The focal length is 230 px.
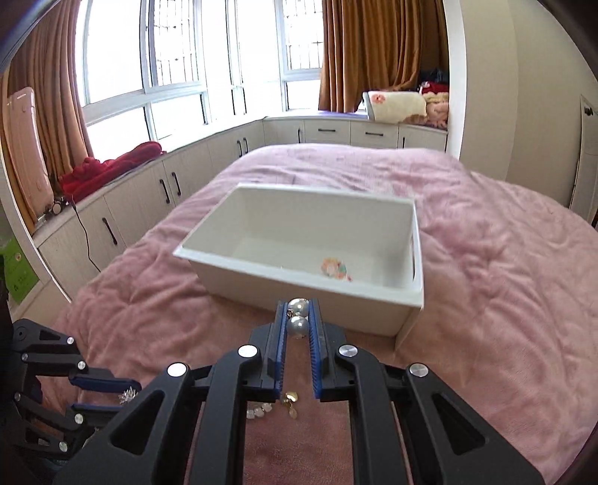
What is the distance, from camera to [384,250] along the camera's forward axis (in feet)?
1.18

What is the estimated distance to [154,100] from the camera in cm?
121.4

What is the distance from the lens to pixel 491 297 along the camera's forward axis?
23.2 cm

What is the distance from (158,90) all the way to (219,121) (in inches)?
28.51

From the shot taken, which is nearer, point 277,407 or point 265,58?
point 277,407

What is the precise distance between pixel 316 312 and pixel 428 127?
174.3cm

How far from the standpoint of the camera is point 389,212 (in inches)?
12.38

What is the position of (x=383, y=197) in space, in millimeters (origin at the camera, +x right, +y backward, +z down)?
(122, -310, -73)

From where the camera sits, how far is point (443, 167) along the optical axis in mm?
530

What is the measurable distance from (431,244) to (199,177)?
3.968 feet

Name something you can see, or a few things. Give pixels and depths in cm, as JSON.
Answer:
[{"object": "white box", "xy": [418, 262], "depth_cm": 21.9}, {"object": "small gold earring", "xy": [290, 397], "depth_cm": 20.6}, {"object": "pearl drop earring", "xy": [298, 325], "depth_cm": 10.8}]

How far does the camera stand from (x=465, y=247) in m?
0.31

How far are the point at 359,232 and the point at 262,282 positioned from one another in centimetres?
18.2

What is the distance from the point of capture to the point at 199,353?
0.821 ft

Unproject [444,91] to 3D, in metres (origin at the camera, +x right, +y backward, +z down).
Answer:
(1.089, -1.154, -1.173)

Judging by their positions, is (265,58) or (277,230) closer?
(277,230)

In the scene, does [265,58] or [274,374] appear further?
[265,58]

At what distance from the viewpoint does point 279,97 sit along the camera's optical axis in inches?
81.03
